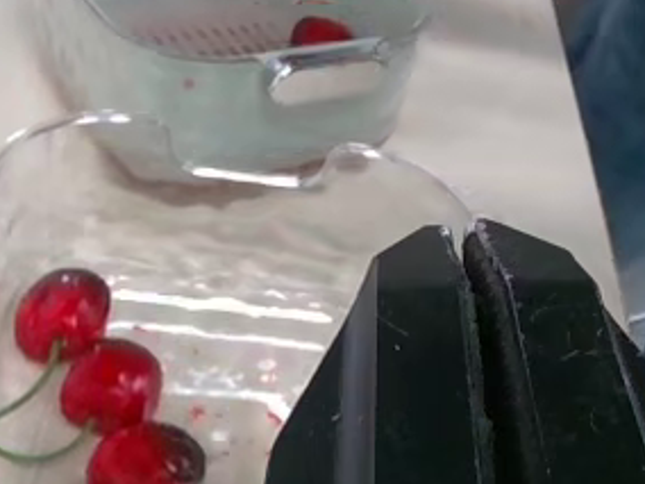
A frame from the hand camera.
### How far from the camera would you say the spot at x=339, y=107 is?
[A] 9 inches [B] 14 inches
B

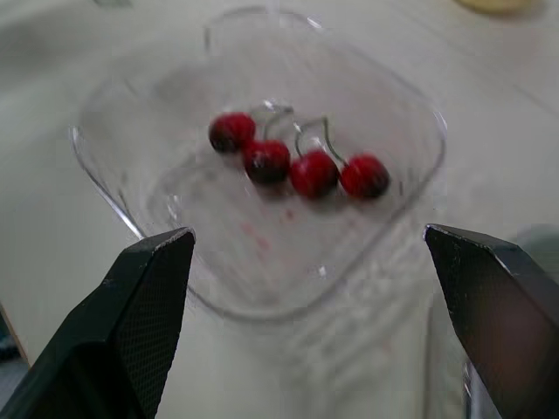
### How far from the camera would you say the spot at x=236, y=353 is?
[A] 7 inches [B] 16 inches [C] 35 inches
A

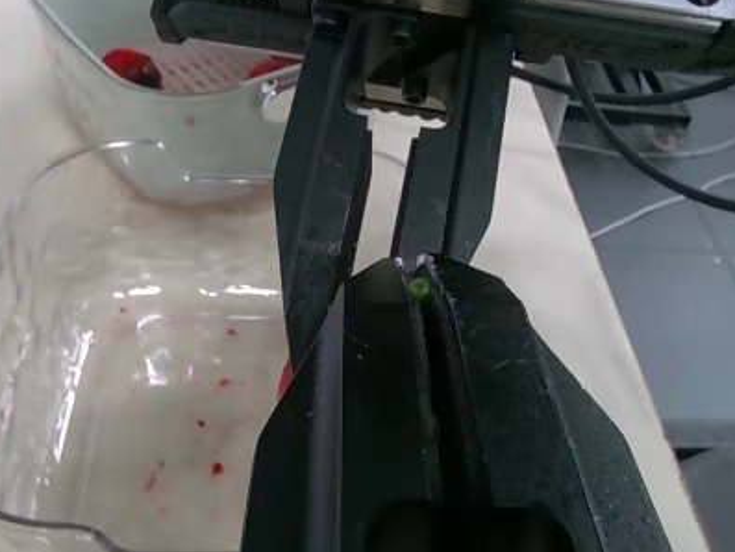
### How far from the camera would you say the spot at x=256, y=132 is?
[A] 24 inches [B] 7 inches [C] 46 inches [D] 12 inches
D

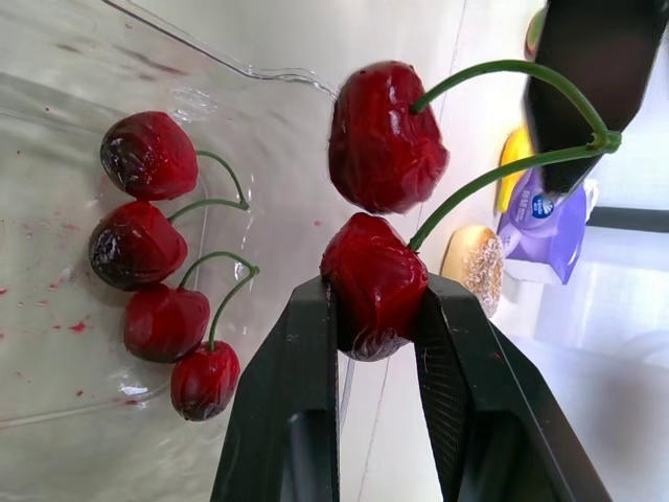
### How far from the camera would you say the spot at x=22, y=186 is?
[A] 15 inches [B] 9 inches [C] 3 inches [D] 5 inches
D

